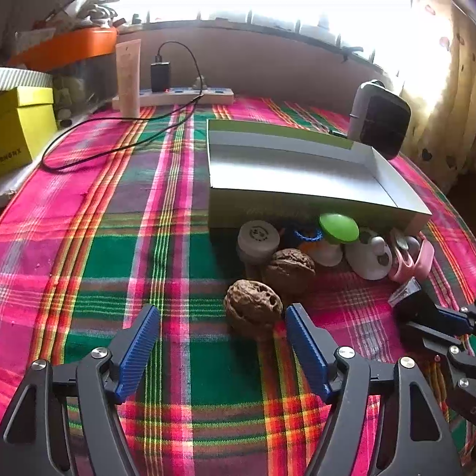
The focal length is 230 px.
Putting the power strip and the brown walnut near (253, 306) in a lunchbox without changing their sideways order in the image, on which side does the brown walnut end up: right or left? right
Suppose the wrist-camera picture is spun 180 degrees. Of the brown walnut or the power strip, which ends up closer to the image's bottom? the power strip
If you stood facing the lens, would the brown walnut be on your right compared to the power strip? no
Is `depth(the brown walnut) - depth(the power strip)` negative or positive? negative
If the photo were read like a map with north at the top, which of the brown walnut or the power strip would be further north? the power strip
With focus locked on the brown walnut, does the power strip sit behind the focus or in front of the focus? behind the focus
